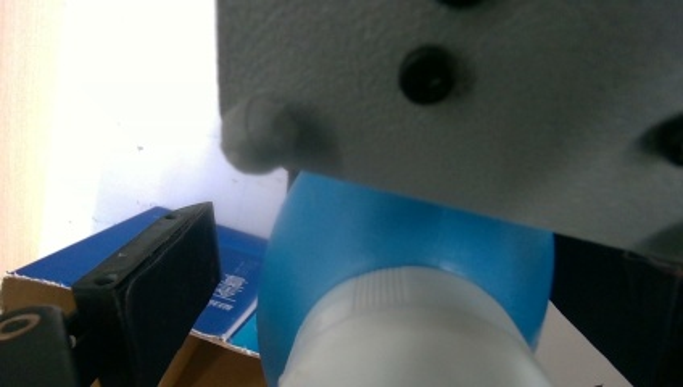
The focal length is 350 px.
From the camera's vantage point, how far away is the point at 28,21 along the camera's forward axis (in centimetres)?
33.1

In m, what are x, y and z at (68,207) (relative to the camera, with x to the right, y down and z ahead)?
(-0.299, 0.014, 0.378)

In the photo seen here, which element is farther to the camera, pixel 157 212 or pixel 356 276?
pixel 157 212

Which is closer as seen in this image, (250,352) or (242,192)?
(250,352)

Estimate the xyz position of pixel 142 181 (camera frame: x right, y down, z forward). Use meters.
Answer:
(-0.210, -0.013, 0.366)

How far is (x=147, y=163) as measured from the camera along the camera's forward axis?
360 millimetres

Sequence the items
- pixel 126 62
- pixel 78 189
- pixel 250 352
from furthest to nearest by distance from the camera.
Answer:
pixel 78 189
pixel 126 62
pixel 250 352

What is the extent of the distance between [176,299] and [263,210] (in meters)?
0.278

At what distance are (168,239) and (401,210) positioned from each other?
0.197 ft

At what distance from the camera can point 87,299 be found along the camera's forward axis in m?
0.069

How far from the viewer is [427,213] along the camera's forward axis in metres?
0.077

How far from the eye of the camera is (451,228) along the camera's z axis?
0.078 meters

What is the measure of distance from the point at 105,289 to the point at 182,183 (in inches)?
12.58

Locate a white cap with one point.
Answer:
(411,339)

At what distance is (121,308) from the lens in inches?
2.77

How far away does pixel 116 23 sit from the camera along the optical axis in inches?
12.85

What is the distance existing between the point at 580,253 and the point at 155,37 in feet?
1.225

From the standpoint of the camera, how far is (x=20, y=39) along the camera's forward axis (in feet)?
1.104
